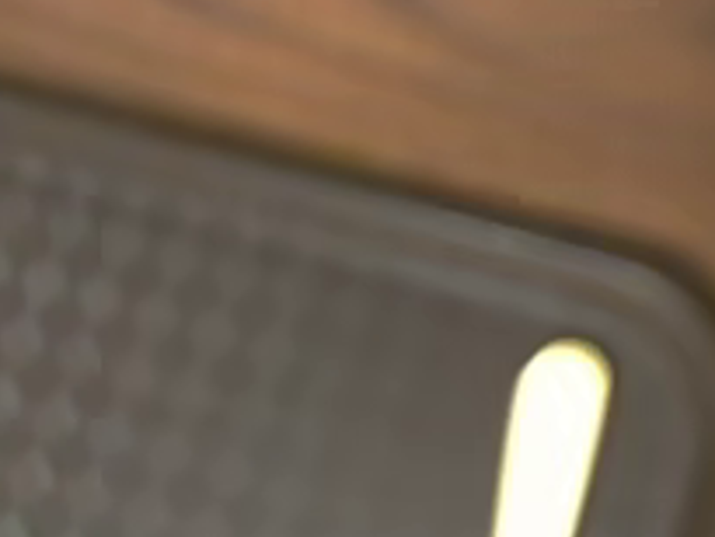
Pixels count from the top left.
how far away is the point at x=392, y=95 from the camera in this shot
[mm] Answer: 331 mm
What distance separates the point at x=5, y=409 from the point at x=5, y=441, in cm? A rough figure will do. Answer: 1 cm
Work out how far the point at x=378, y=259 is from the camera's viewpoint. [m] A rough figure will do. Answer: 0.31 m
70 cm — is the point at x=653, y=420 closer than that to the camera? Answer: yes
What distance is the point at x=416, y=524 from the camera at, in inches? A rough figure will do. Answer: 11 in
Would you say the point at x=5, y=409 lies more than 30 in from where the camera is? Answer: no
